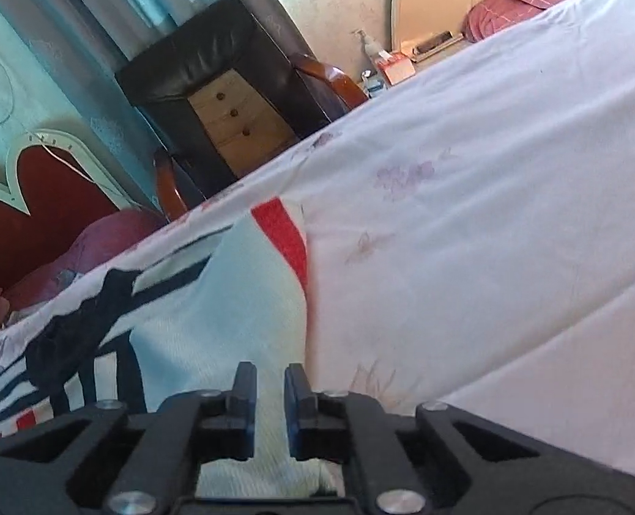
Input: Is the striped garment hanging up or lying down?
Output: Lying down
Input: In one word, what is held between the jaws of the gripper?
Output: Nothing
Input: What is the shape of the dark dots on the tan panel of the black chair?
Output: The dark dots on the tan panel are round.
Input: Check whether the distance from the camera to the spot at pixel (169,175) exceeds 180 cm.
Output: No
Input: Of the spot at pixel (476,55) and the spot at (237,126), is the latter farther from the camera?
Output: Yes
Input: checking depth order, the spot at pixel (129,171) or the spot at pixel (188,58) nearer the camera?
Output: The spot at pixel (188,58)
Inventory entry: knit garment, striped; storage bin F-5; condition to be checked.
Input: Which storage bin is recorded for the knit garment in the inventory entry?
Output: The recorded storage bin is F-5.
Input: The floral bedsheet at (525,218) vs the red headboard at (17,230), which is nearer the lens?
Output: The floral bedsheet
